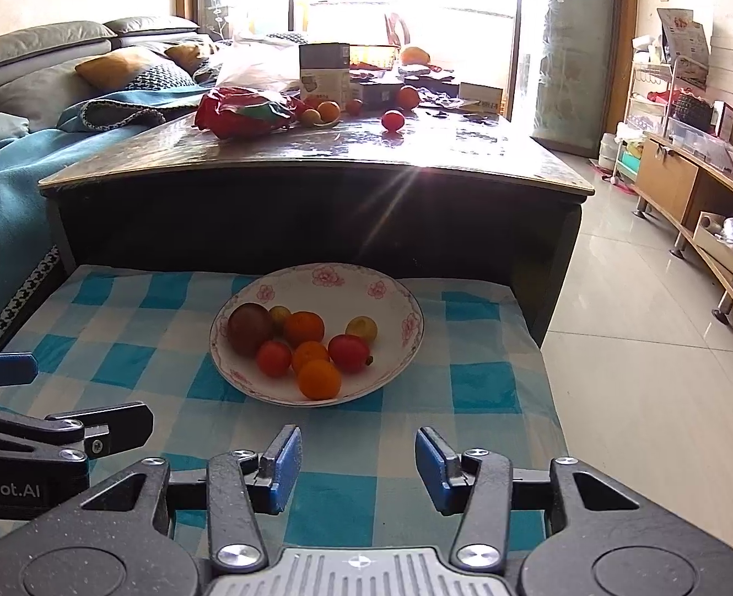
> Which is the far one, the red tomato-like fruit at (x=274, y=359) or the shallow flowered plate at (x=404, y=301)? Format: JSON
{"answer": "shallow flowered plate"}
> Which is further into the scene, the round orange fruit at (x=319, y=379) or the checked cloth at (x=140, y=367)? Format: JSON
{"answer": "checked cloth"}
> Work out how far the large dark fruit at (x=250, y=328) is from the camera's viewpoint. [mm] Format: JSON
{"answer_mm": 310}
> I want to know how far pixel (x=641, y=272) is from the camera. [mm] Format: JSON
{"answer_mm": 1073}
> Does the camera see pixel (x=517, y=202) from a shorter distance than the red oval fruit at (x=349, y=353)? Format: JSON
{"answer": false}
